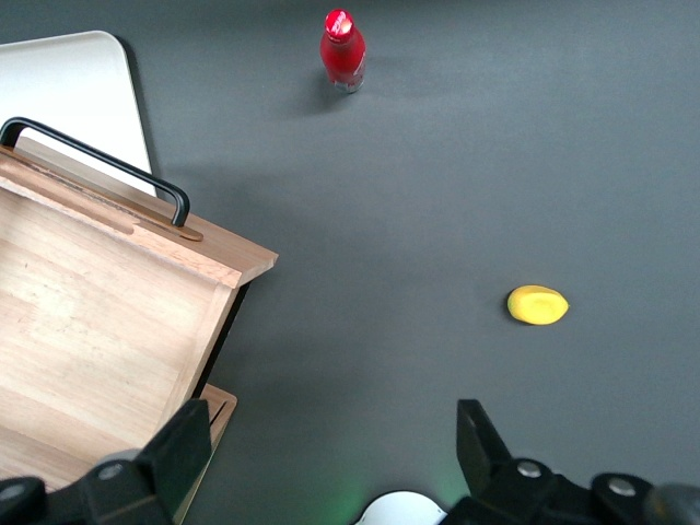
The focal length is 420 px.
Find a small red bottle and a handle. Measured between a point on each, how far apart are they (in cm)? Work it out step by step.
Small red bottle: at (341, 41), depth ~ 42.3 cm
Handle: at (11, 130), depth ~ 35.4 cm
Offset across the image ~ 30.0 cm
Depth offset = 42.3 - 35.4 = 6.9 cm
Distance = sqrt(offset across the image**2 + depth offset**2) = sqrt(30.0**2 + 6.9**2) = 30.8 cm
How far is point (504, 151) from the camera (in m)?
0.608
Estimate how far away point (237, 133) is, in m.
0.605
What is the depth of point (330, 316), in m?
0.650
